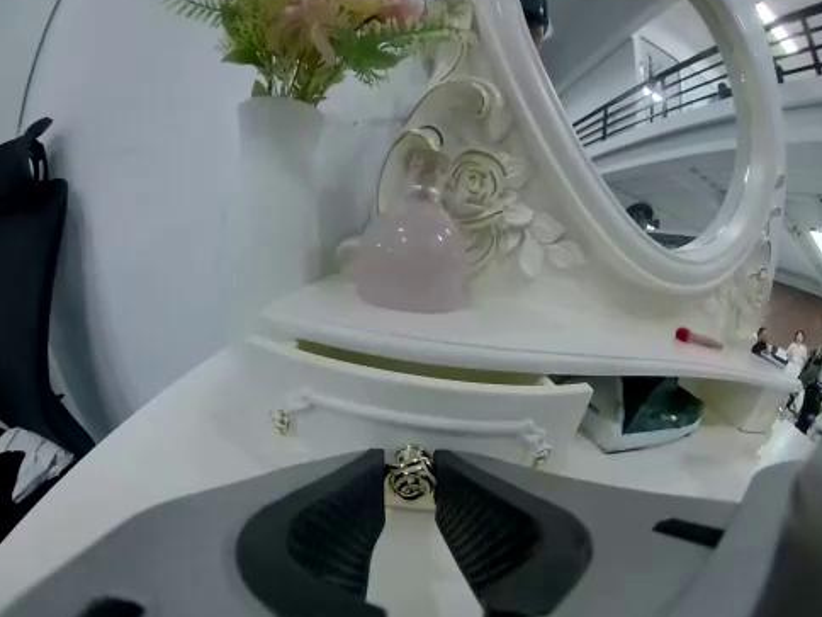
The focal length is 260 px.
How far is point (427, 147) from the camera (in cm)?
20.2
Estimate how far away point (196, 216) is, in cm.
24.9
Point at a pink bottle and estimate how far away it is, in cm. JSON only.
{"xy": [410, 262], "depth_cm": 15.9}
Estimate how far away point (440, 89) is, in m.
0.18
